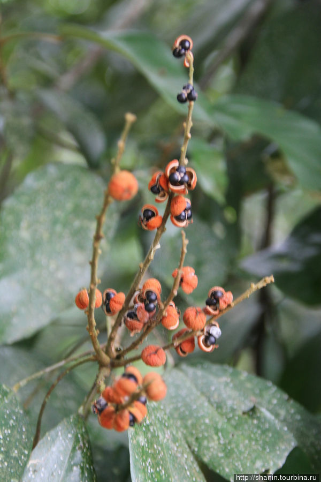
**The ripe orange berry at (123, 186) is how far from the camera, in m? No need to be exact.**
0.26

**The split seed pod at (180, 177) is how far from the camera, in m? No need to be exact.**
0.28

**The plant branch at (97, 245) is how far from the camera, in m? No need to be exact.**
0.26

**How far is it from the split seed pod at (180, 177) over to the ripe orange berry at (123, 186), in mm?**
33

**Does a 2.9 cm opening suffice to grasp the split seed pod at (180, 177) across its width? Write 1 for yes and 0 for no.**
1

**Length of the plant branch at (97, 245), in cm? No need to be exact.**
11

